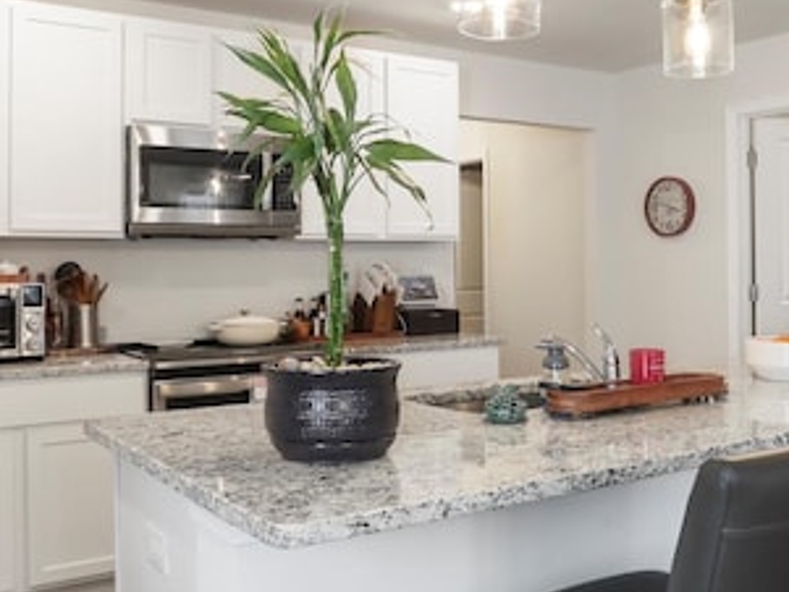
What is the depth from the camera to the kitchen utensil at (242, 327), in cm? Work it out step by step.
Edge pixels: (208, 329), (283, 329)
Physical span parallel to the image plane ≈ 32.1 cm
Span in pixels = 283 − 208 = 75 px
Focal length ≈ 930 px
Distance from the camera = focal length × physical span ÷ span in pixels = 930 × 32.1 ÷ 75 = 398.0 cm
